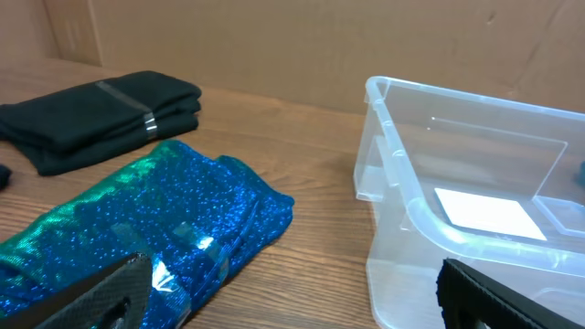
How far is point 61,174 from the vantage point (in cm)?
33.8

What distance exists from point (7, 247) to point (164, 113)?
0.864 feet

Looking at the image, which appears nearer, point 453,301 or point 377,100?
point 453,301

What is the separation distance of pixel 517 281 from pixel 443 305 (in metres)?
0.118

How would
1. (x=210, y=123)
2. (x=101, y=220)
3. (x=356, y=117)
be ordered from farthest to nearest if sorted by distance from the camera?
(x=356, y=117) > (x=210, y=123) > (x=101, y=220)

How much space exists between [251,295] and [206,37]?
0.486m

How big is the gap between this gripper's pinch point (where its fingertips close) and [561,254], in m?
0.164

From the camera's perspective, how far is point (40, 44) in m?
0.594

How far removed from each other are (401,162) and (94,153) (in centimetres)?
34.4

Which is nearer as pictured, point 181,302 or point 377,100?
point 181,302

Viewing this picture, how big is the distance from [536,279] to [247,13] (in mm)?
542

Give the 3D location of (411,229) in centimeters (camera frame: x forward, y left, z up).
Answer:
(18.7, -7.4, -4.1)

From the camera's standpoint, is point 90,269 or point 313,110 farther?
point 313,110

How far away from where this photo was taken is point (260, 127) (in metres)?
0.497

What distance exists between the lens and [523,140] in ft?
1.323

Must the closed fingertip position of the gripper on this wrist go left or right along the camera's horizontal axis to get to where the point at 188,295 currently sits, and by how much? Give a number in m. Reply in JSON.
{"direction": "left", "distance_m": 0.072}

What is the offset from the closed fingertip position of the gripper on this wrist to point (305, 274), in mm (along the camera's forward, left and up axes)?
(183, -12, -69)

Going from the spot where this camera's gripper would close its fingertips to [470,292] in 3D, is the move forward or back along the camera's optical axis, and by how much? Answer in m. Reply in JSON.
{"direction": "back", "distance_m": 0.017}

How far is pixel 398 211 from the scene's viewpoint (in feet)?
0.710

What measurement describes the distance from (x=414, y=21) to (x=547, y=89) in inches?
11.75

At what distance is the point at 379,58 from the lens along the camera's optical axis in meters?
0.555

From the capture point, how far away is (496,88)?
0.569 metres

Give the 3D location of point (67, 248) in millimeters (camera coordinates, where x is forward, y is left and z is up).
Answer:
(203, 157, -57)

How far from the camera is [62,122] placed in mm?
347

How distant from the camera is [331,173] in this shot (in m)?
0.418

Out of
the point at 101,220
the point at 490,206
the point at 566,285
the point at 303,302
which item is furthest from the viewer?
the point at 490,206

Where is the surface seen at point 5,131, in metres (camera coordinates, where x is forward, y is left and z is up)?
(0.343, 0.337, 0.040)
